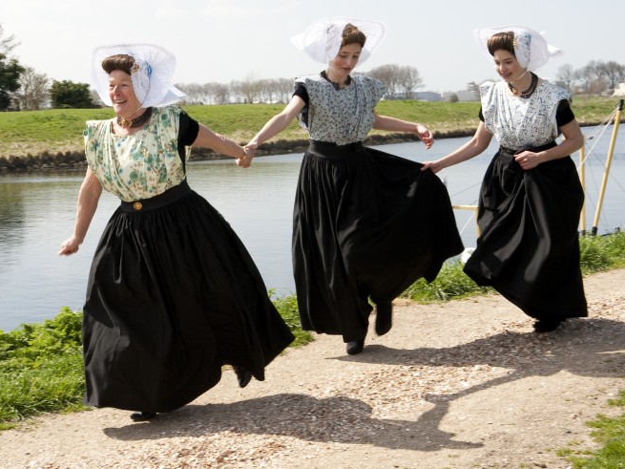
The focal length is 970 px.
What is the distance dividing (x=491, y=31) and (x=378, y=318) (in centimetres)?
190

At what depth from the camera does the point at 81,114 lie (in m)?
41.9

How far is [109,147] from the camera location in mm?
4930

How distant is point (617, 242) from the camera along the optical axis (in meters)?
9.41

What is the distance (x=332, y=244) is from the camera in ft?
19.4

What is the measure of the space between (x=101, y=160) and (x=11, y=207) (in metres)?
16.9

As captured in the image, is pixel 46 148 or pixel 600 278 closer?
pixel 600 278

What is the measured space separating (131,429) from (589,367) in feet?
8.19

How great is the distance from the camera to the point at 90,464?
14.6 ft

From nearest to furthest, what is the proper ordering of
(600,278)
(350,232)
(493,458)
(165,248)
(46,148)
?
(493,458)
(165,248)
(350,232)
(600,278)
(46,148)

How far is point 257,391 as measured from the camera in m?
5.51

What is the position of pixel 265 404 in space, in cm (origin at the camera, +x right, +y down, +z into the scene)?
(-25, 91, 522)

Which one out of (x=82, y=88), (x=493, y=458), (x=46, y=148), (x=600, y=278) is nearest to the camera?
(x=493, y=458)

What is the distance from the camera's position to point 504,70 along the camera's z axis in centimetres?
589

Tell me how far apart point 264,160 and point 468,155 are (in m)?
26.2

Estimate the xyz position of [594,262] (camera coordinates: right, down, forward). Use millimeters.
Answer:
(2494, 244, 8618)

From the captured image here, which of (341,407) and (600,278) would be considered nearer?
(341,407)

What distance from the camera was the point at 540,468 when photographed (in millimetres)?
4023

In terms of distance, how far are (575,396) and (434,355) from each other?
49.2 inches

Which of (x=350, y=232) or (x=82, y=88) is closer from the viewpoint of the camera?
(x=350, y=232)

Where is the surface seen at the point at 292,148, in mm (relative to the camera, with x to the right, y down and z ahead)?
(-766, -3284, 37279)

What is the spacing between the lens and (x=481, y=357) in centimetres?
582

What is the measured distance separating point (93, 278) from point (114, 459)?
3.12 feet
